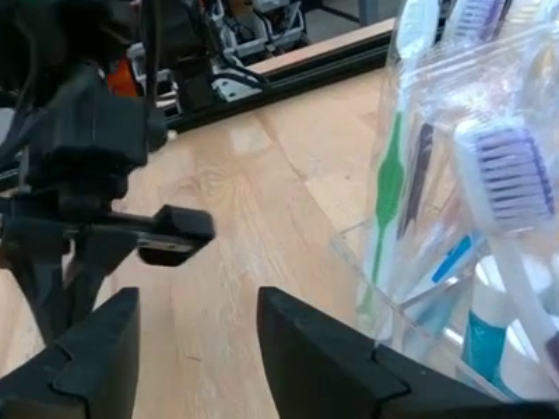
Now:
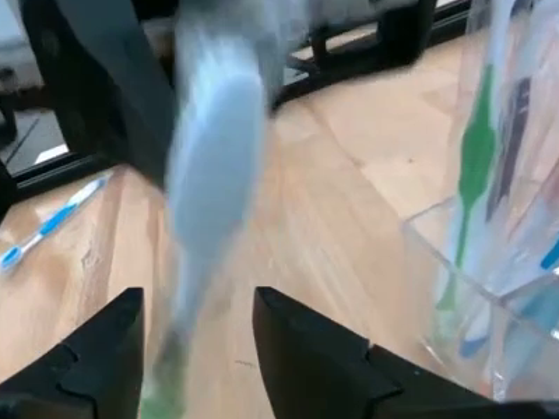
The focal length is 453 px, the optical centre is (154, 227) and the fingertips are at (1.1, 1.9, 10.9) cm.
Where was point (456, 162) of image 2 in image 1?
[374, 189]
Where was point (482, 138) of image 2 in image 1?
[394, 171]
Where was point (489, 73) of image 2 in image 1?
[399, 119]
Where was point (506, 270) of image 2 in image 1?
[409, 281]
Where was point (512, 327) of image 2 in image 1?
[408, 332]
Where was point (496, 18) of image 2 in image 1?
[405, 72]
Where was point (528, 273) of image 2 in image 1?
[424, 284]
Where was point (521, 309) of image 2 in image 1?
[419, 314]
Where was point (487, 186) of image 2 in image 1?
[397, 211]
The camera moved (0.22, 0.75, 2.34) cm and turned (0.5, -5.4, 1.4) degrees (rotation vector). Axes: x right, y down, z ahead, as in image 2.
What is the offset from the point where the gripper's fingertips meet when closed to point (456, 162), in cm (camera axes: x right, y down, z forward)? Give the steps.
Same point in image 1: (374, 189)
Lens distortion: small
Corrected for the turn = (374, 189) rotated by (-0.5, 5.4, -1.4) degrees = (428, 185)
Disparity in x = 428 − 456 = -28 px
Pixels from centre = 428 − 154 = 274 px
Depth = (focal length × move right − pixels from centre × move ahead) / disparity = (453 × 0.22 − 274 × 2.34) / (-28) = (99.66 − 641.16) / (-28) = -541.5 / (-28) = 19.3 cm
Right of the camera = (x − centre x) × depth / focal length = (456 − 154) × 19.3 / 453 = 12.9 cm
Down from the camera = (y − centre y) × depth / focal length = (162 − 227) × 19.3 / 453 = -2.8 cm
Offset = (right, down, depth) − fingertips = (12.9, -2.8, 19.3) − (1.1, 1.9, 10.9) = (11.8, -4.7, 8.4) cm
Between the fingers? no
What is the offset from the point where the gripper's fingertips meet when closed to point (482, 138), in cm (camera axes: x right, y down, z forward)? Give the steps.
Same point in image 1: (394, 171)
Lens distortion: small
Corrected for the turn = (394, 171) rotated by (-0.5, 5.4, -1.4) degrees = (450, 165)
Disparity in x = 450 − 482 = -32 px
Pixels from centre = 450 − 154 = 296 px
Depth = (focal length × move right − pixels from centre × move ahead) / disparity = (453 × 0.22 − 296 × 2.34) / (-32) = (99.66 − 692.64) / (-32) = -592.98 / (-32) = 18.5 cm
Right of the camera ≈ 13.6 cm
Down from the camera ≈ -3.7 cm
Offset = (right, down, depth) − fingertips = (13.6, -3.7, 18.5) − (1.1, 1.9, 10.9) = (12.5, -5.6, 7.6) cm
Between the fingers? no
